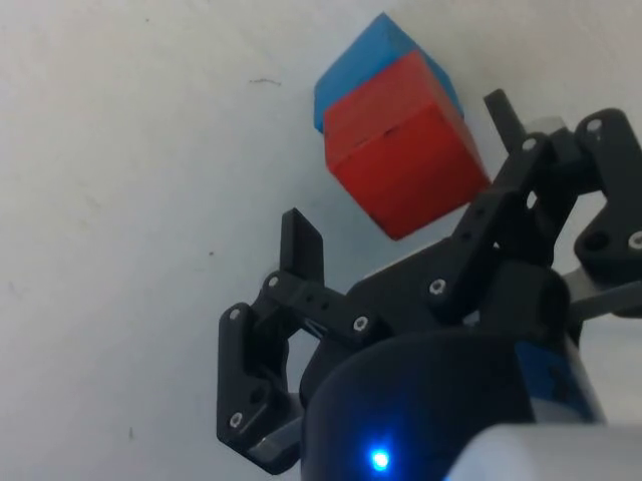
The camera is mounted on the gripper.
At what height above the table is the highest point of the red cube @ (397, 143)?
10.1 centimeters
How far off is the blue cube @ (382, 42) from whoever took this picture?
27.2 centimeters
